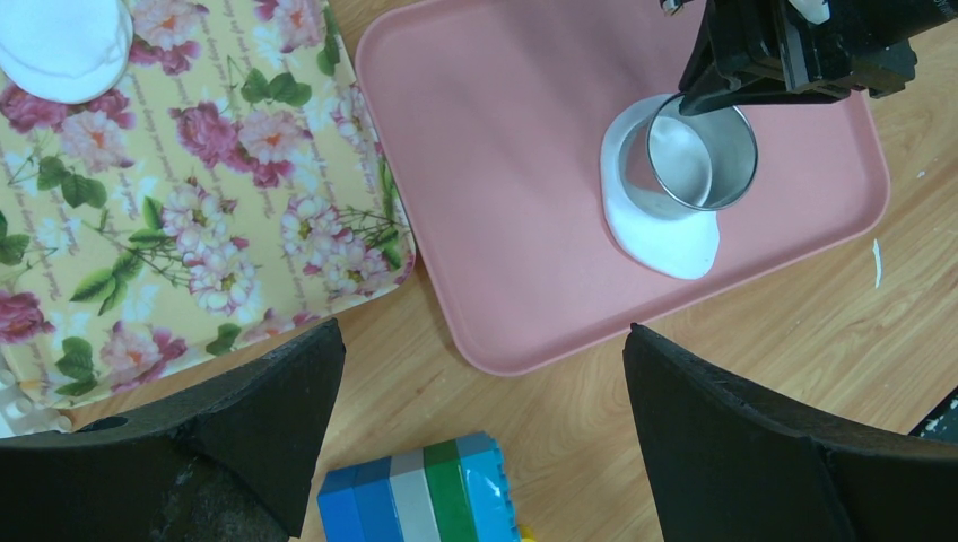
1. If this photo were placed immediately to the right of another photo, would the floral cloth at x=205, y=226 be closer to the join than to this photo's outer edge?
Yes.
2. A crop window starts centred on the image; to bring it closer to the floral cloth at x=205, y=226, should it slide left or right?
Left.
